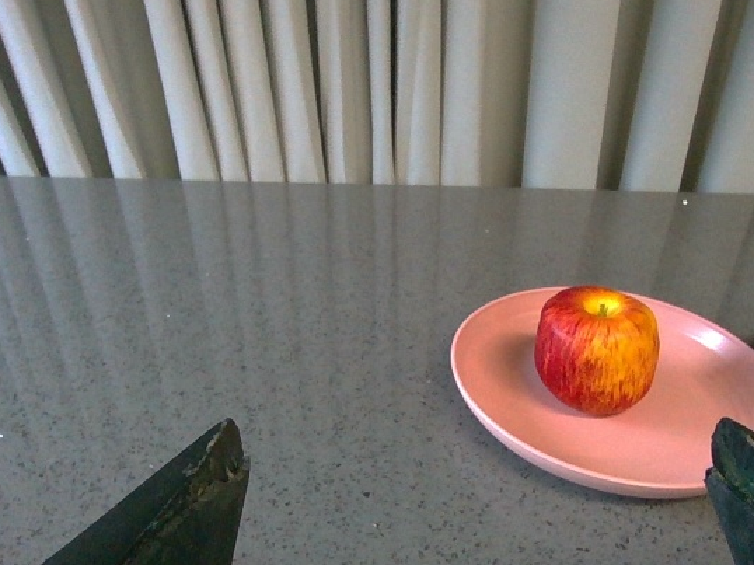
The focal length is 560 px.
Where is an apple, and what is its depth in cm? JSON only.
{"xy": [596, 335], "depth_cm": 29.7}
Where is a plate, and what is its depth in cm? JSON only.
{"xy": [646, 452], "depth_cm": 30.6}
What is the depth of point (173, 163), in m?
0.75
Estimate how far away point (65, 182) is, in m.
0.72
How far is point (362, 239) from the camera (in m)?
0.57
